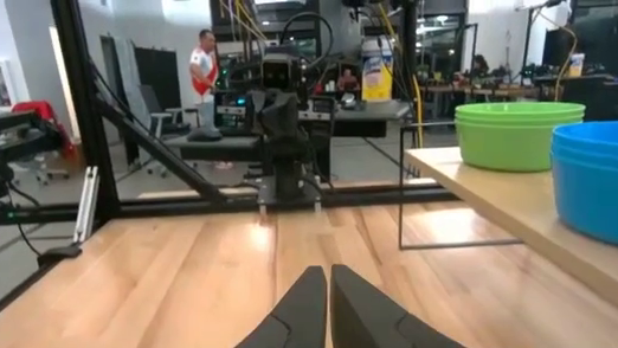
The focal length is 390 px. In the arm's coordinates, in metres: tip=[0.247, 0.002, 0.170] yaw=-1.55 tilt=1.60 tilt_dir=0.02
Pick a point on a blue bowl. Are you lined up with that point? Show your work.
Blue bowl: pixel (615, 201)
Spot straight below the gripper: below the image
Gap right in the image ≈ 0.167 m
Gap up in the image ≈ 0.103 m
Image right, in the arm's axes = (cos(yaw), sin(yaw)) = (cos(-1.55), sin(-1.55)) = (0.021, -1.000)
Image up, in the arm's axes = (-sin(yaw), cos(yaw)) = (1.000, 0.021)
Move = gap right * image right + gap up * image up = 0.167 * (0.021, -1.000) + 0.103 * (1.000, 0.021) = (0.107, -0.165) m
New position = tip + move = (0.247, 0.002) + (0.107, -0.165) = (0.354, -0.163) m
Distance to move = sqrt(0.107^2 + (-0.165)^2) = 0.197 m
Lined up (within 0.02 m)? 0.197 >= 0.02, so no
